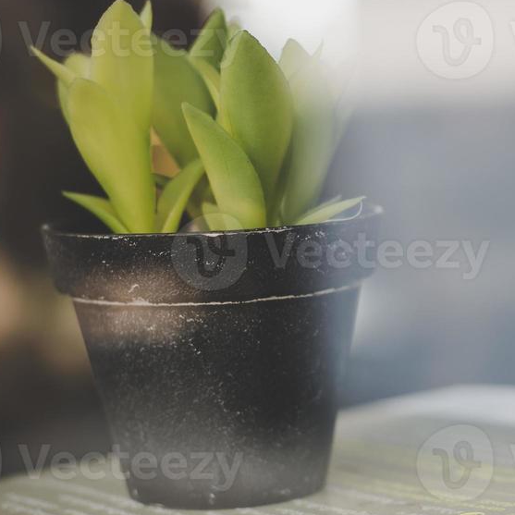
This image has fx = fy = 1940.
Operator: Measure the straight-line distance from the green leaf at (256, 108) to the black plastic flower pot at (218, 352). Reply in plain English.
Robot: Roughly 5 cm.
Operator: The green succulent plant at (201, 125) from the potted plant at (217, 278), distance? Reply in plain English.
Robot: It comes to 3 cm.
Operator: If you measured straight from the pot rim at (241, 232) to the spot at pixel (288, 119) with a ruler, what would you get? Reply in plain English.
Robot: About 3 cm.
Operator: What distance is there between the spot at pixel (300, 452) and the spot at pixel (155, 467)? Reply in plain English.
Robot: Straight line: 3 cm.
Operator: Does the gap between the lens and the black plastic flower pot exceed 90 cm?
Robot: No
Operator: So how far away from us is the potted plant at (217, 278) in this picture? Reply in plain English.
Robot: The potted plant at (217, 278) sits about 41 cm away.
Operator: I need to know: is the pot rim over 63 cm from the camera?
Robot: No
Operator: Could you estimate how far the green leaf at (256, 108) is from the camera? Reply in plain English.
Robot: It's about 41 cm away.
